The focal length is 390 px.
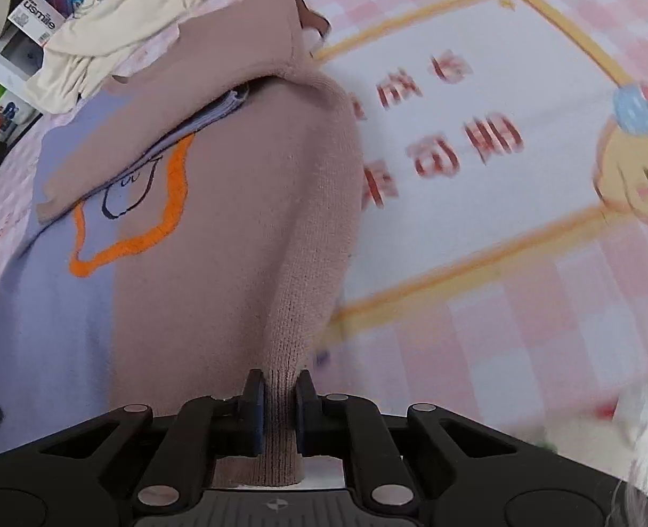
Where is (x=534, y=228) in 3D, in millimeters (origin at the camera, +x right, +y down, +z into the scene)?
(101, -18, 170)

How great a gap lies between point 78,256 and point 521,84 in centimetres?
35.3

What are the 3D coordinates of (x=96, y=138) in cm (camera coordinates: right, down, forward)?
(-21.3, -12.3, 32.4)

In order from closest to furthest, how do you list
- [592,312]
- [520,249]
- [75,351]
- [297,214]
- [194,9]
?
[592,312] < [520,249] < [297,214] < [75,351] < [194,9]

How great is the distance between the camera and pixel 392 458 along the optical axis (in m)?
0.067

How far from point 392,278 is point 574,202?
0.101m

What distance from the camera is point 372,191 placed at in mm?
211

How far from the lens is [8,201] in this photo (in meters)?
0.483

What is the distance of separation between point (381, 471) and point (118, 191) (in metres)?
0.315

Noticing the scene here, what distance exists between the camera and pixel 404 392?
166 mm

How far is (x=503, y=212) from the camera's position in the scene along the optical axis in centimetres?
17.9

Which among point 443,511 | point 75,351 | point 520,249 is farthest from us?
point 75,351

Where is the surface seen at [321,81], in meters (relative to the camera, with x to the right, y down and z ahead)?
(0.001, -0.118, 0.240)

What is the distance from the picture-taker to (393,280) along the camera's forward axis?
0.189 m

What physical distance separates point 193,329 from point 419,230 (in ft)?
0.406

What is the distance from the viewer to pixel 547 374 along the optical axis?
144mm

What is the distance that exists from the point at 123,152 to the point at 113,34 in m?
0.322

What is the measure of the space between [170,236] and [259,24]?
0.214m

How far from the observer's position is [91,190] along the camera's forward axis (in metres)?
0.310

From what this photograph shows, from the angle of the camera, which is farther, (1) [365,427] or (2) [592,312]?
(2) [592,312]

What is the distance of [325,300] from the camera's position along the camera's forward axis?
0.168m

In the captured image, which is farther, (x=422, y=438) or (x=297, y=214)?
(x=297, y=214)

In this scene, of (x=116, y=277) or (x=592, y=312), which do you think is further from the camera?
(x=116, y=277)
